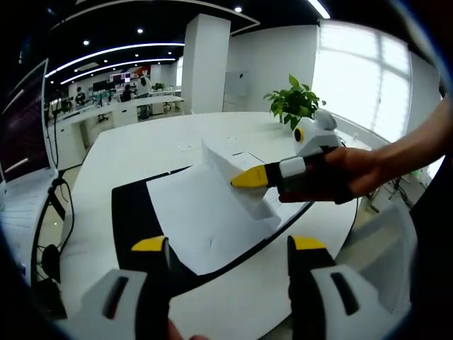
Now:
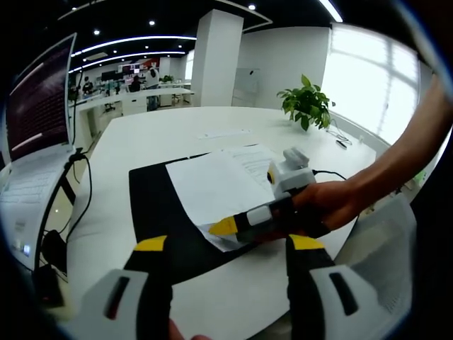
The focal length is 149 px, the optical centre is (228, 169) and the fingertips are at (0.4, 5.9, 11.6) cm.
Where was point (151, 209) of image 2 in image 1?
[131, 229]
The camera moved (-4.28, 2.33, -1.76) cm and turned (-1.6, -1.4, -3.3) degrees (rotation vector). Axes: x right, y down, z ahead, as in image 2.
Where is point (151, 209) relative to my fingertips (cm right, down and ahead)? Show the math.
Match in image 1: (131, 229)
Lens distortion: too large to triangulate
Depth by eye ≈ 26.6 cm
Right of the camera ≈ -15.7 cm
Down from the camera ≈ 8.0 cm
Offset = (right, down, depth) - fingertips = (-15.7, 8.0, 26.6) - (0.4, 5.9, 11.6) = (-16.1, 2.1, 15.0) cm
Between the fingers? no
